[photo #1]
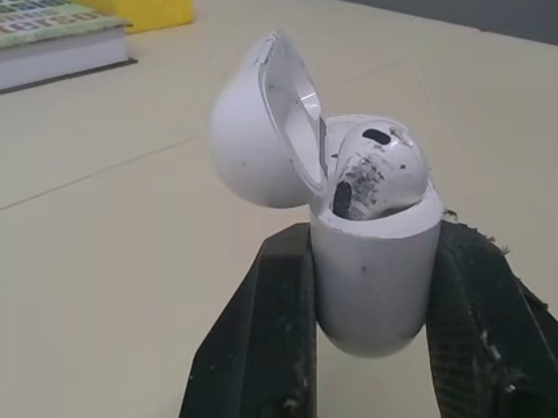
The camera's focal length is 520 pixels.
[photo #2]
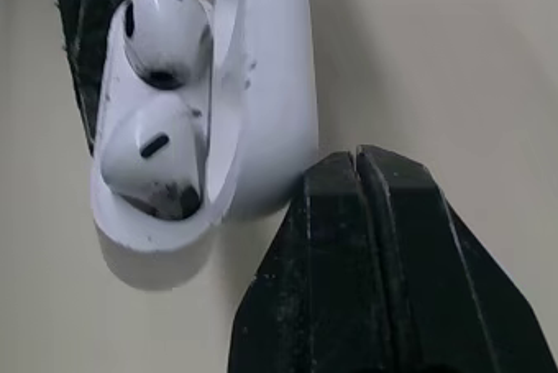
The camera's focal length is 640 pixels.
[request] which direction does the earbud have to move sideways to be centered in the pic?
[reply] right
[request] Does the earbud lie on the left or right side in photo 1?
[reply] right
